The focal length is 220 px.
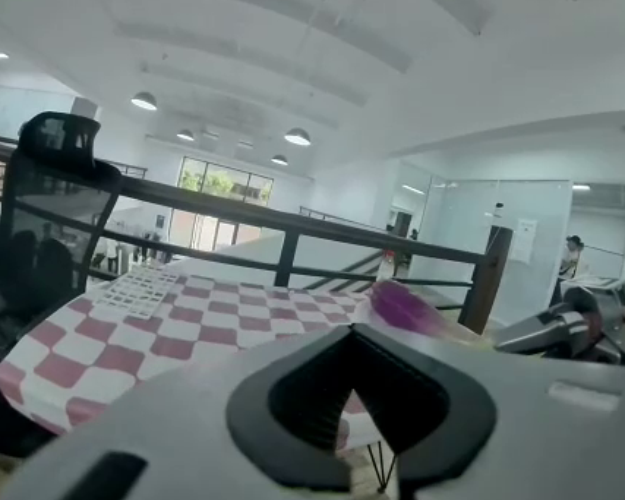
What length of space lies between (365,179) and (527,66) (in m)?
3.216

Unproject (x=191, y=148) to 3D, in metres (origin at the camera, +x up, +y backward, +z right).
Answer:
(2.799, -5.637, -3.553)

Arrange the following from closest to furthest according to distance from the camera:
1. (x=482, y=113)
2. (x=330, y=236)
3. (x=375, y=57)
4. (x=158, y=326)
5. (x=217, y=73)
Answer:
(x=158, y=326), (x=330, y=236), (x=482, y=113), (x=375, y=57), (x=217, y=73)

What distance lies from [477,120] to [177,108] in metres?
6.594

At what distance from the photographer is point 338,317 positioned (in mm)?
774

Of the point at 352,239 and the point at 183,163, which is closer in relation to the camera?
the point at 352,239

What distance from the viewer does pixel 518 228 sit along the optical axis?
274.8 cm

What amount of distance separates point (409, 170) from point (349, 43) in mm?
2742

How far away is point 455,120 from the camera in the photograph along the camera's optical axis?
1.978 metres

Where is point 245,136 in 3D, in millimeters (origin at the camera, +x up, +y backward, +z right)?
(3090, -5611, -1942)

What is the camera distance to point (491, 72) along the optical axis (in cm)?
146.8

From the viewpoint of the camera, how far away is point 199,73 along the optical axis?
3.894m

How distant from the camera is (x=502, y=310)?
2905 mm

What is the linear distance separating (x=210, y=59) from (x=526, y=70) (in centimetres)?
531.4

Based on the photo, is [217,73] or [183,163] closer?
[217,73]

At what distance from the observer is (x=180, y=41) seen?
290.4 centimetres

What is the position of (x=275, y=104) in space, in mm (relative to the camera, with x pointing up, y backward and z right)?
(3360, -4523, -942)

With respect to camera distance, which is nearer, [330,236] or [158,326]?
[158,326]

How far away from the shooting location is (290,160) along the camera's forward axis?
19.007 feet

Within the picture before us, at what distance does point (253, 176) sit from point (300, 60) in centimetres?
331.0

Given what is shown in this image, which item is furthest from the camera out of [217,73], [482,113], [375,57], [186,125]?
[186,125]

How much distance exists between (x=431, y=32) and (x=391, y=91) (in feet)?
4.273

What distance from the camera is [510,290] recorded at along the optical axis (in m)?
2.828
